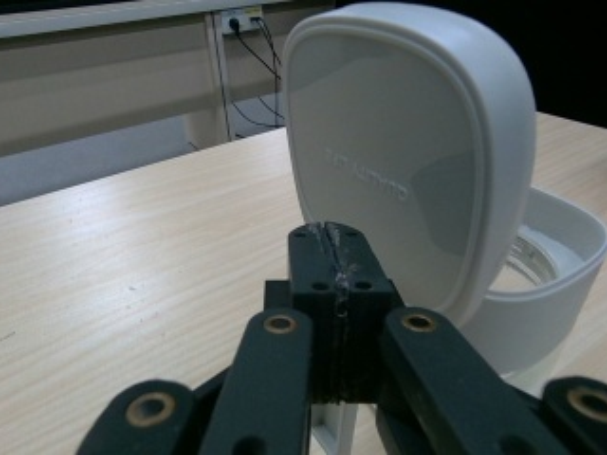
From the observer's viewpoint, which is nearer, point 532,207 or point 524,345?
point 524,345

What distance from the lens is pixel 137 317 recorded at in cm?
25.9

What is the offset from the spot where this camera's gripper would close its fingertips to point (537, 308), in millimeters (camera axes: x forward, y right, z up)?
(12, 64, -17)

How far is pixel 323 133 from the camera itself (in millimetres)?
109

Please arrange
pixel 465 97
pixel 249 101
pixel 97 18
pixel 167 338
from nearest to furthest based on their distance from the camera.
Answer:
pixel 465 97 → pixel 167 338 → pixel 97 18 → pixel 249 101

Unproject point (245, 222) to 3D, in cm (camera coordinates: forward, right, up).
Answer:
(34.9, -4.9, 0.4)

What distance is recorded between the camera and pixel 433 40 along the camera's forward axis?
0.067m

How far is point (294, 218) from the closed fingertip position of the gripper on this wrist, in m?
0.239

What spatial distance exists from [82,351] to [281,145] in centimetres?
32.2

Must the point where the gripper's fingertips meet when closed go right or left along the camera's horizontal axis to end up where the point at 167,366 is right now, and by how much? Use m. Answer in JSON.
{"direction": "left", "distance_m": 0.082}

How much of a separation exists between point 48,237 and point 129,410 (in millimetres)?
345

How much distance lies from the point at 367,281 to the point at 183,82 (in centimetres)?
162.8

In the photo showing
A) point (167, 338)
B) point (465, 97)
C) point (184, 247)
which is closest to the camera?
point (465, 97)

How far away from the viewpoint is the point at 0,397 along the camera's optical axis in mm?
213

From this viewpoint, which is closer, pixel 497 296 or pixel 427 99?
pixel 427 99

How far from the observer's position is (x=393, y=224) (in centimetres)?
9.5

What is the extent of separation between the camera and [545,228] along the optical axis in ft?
0.554

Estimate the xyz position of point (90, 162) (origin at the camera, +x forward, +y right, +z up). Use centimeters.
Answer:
(197.2, -104.3, 32.0)

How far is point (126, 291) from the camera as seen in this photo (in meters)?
0.281

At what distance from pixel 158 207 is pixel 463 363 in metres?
0.353

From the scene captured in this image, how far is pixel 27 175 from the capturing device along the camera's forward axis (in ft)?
6.130

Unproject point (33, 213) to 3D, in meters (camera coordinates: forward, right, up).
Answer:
(0.374, -0.253, 0.013)

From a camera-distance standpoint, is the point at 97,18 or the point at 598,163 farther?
the point at 97,18

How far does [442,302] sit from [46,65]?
5.093 ft

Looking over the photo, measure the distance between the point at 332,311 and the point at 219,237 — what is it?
0.861 feet

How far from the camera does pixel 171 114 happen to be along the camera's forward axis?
1.578 m

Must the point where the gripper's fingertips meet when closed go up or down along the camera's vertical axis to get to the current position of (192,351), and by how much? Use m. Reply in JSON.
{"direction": "down", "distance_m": 0.064}
